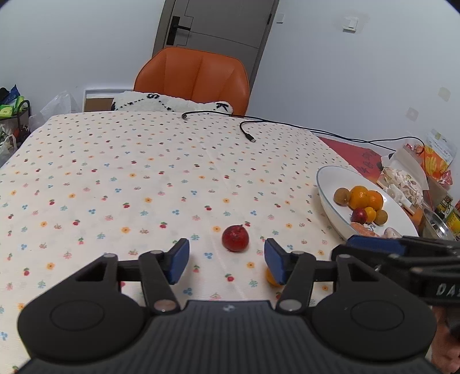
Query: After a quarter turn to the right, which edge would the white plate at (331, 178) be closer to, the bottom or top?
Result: bottom
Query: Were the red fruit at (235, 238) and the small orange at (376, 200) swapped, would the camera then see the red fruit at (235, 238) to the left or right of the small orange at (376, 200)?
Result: right
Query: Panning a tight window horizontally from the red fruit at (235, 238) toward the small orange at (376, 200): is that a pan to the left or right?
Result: right
